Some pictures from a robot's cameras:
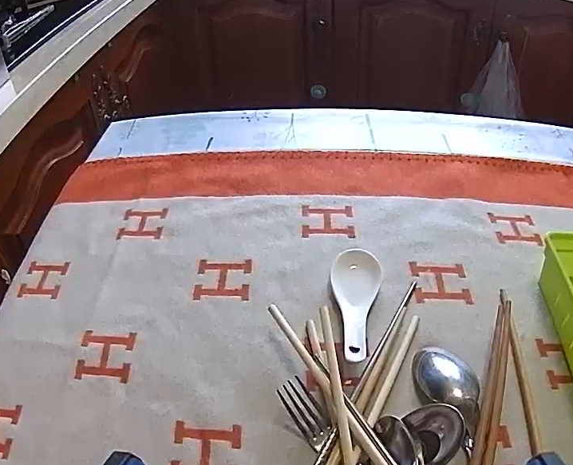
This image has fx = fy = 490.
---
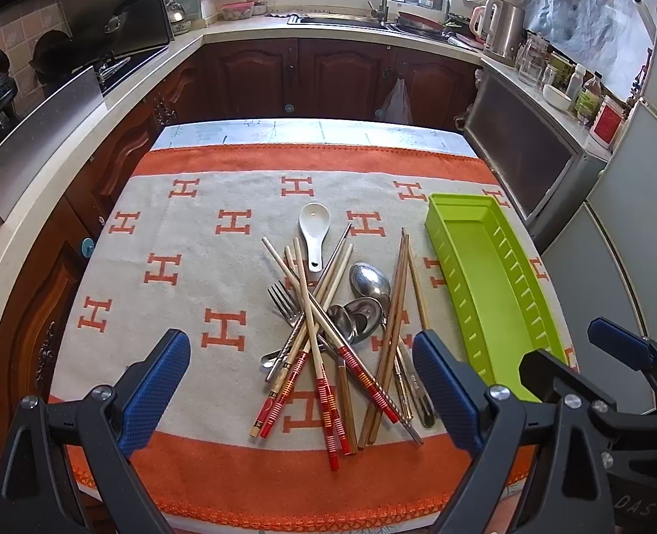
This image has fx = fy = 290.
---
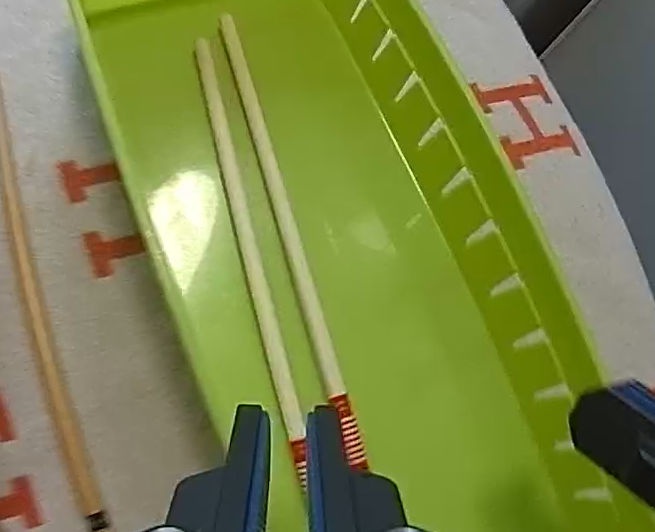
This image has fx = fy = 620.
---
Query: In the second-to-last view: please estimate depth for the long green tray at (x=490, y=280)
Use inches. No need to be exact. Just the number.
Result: 14
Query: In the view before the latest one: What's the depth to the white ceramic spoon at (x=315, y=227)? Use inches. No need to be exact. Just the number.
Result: 15
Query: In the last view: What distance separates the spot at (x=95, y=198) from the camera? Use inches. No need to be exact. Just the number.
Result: 8
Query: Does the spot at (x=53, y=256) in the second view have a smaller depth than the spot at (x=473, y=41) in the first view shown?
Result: Yep
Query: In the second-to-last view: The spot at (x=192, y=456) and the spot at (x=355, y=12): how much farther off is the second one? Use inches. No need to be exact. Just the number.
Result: 33
